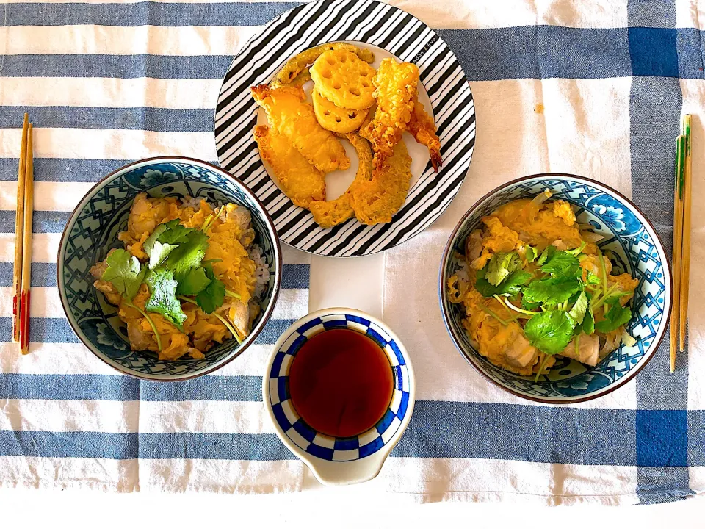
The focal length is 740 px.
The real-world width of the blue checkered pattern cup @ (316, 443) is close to 0.129 metres.
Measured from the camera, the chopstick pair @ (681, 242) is 0.694 metres away.
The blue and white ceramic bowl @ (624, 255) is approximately 0.190 metres in width.
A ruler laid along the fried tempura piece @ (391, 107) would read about 0.096 metres.
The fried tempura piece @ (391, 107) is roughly 0.032 metres across.
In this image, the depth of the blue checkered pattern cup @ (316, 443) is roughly 0.646 metres.
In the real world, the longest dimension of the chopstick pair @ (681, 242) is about 0.240 metres.
